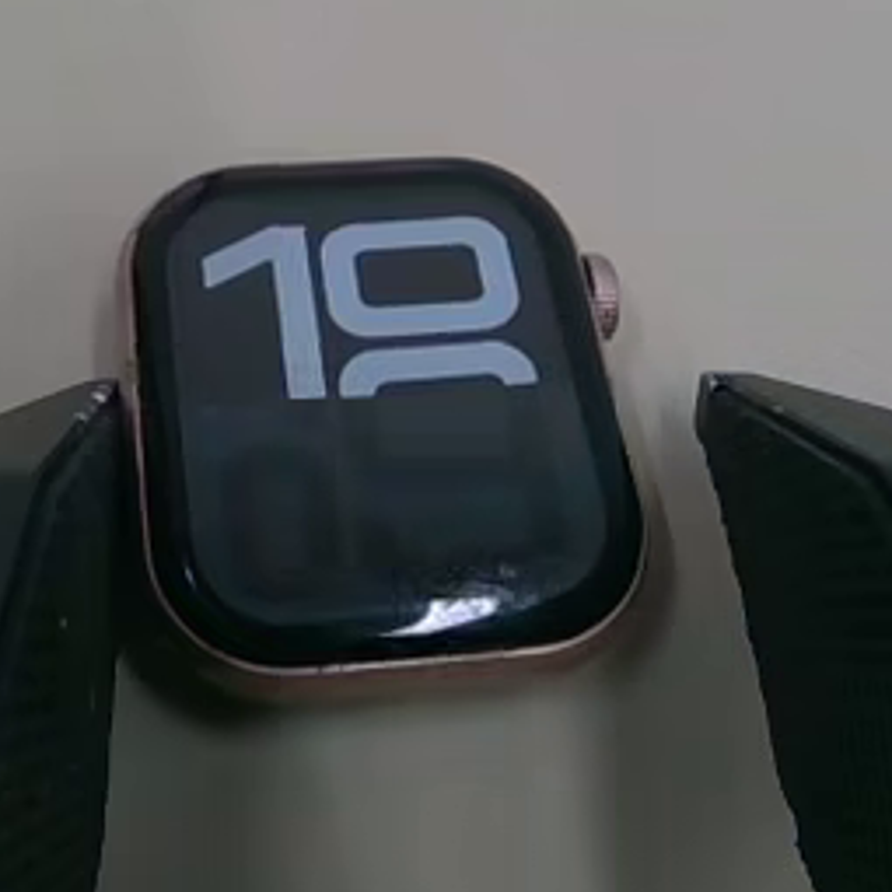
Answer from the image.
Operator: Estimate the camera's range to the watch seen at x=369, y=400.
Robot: 9.8 centimetres
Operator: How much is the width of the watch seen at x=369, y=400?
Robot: 3.4 centimetres
